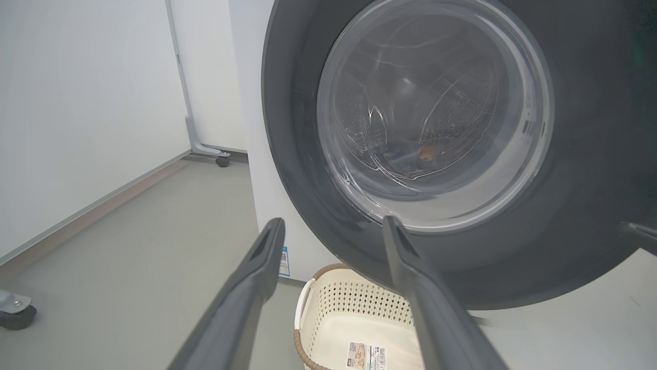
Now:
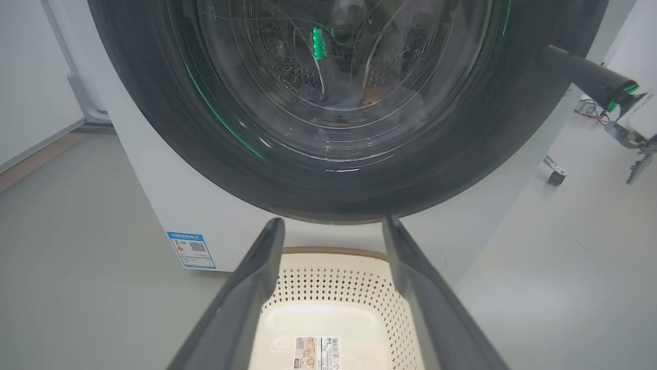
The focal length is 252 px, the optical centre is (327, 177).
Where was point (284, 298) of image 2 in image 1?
[341, 308]
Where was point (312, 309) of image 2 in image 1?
[364, 321]
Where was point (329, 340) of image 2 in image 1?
[377, 349]
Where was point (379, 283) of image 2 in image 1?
hidden
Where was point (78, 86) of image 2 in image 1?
[191, 125]
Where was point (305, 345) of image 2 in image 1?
[357, 349]
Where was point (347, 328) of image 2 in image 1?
[393, 343]
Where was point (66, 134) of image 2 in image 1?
[176, 160]
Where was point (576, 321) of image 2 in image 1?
out of view
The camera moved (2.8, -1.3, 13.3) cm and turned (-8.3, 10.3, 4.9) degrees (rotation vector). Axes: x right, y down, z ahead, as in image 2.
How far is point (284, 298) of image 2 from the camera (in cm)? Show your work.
Match in image 1: (341, 308)
Lens distortion: small
Corrected for the turn = (341, 308) rotated by (8.3, -10.3, -4.9) degrees = (305, 265)
Disparity in y = 265 - 298 = -33 px
Pixels from centre = 265 - 177 = 88 px
Depth = (focal length × move down - pixels from centre × move ahead) / disparity = (252 × (-1.3) - 88 × 13.3) / (-33) = (-327.6 - 1170.4) / (-33) = -1498 / (-33) = 45.4 cm
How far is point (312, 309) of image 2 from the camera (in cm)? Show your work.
Match in image 1: (364, 321)
Lens distortion: small
Corrected for the turn = (364, 321) rotated by (8.3, -10.3, -4.9) degrees = (327, 273)
Disparity in y = 273 - 309 = -36 px
Pixels from centre = 273 - 177 = 96 px
Depth = (focal length × move down - pixels from centre × move ahead) / disparity = (252 × (-1.3) - 96 × 13.3) / (-36) = (-327.6 - 1276.8) / (-36) = -1604.4 / (-36) = 44.6 cm
